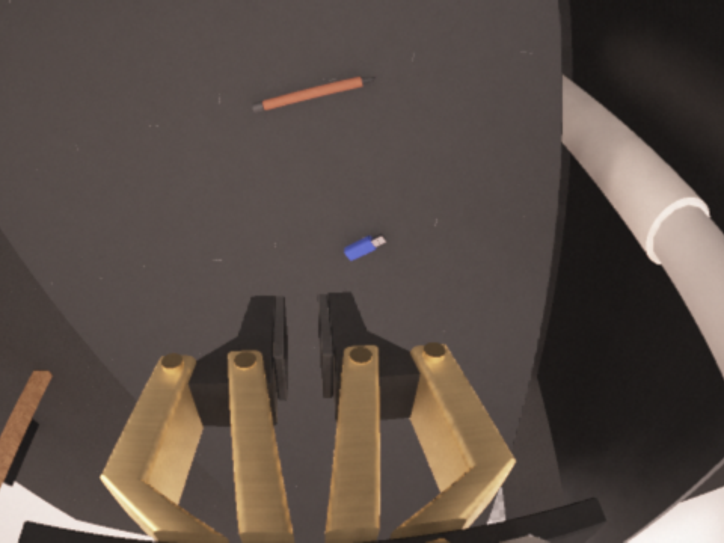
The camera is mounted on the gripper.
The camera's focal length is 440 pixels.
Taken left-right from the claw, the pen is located 1.3 centimetres right.
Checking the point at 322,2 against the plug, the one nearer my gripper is the point at 322,2.
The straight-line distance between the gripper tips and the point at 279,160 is 29.0 centimetres.
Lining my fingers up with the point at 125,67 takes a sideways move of 14.6 centimetres left.
